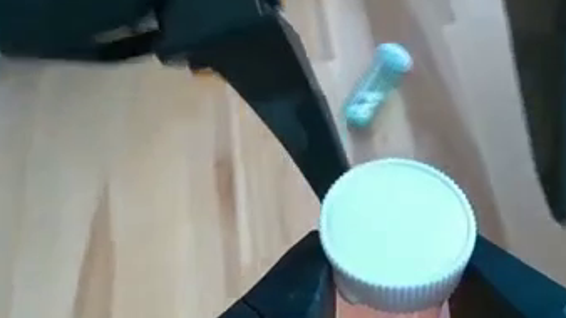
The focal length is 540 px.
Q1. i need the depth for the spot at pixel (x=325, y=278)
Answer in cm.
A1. 8.2

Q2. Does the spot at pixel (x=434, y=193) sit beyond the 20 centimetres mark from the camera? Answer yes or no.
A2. No

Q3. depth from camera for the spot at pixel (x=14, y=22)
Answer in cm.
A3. 12.5

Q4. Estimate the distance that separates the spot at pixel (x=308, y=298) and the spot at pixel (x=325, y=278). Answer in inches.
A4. 0.3

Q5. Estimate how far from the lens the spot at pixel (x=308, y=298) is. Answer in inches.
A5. 2.9

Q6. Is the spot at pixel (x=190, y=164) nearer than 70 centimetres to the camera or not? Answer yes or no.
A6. Yes

